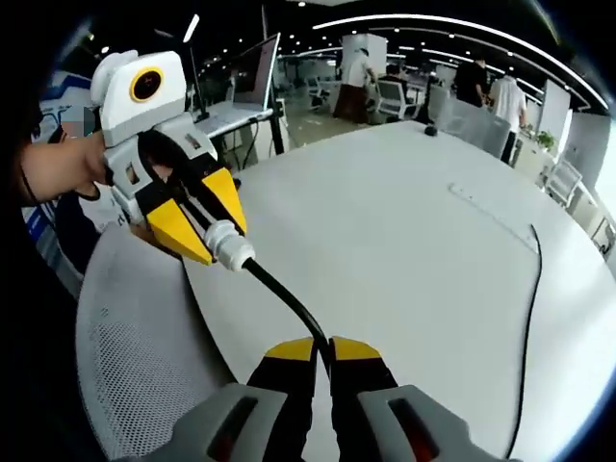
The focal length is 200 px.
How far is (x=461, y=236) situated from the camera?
31.8 centimetres

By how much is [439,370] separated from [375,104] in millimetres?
3627

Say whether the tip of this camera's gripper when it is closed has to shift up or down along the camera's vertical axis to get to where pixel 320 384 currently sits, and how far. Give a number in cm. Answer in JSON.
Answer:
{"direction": "down", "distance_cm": 9.9}

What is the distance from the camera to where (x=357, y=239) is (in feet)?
1.086

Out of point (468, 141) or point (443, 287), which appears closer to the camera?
point (443, 287)

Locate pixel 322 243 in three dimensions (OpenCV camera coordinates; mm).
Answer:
(12, 7, 331)

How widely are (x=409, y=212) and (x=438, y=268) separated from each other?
136mm

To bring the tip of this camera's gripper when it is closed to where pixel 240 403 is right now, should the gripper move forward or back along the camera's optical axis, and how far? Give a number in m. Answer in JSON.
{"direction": "back", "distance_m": 0.081}

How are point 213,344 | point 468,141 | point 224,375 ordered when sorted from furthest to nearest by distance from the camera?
point 468,141, point 213,344, point 224,375

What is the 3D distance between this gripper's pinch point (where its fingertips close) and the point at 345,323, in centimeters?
12.3

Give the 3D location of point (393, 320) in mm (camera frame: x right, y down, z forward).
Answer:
(98, 104, 231)

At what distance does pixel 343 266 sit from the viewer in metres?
0.297

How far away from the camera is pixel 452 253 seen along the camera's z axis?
293mm

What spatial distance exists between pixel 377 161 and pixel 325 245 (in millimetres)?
347

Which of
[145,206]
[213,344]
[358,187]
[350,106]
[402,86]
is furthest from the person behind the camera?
[350,106]

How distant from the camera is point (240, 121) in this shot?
441 mm

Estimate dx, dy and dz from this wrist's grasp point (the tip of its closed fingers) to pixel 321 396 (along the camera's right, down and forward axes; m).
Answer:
(0.003, 0.110, 0.049)

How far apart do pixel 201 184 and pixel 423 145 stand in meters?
0.767

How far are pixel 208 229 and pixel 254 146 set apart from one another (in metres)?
1.991

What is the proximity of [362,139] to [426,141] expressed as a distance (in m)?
0.287

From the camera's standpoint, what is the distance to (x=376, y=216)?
1.209 feet

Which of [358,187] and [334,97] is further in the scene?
[334,97]

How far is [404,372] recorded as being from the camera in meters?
0.182

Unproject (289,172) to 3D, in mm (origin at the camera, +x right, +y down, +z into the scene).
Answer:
(-68, -170, 503)

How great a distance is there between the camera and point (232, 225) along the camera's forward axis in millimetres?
118

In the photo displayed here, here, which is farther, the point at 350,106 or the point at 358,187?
the point at 350,106

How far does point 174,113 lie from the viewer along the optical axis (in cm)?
11.9
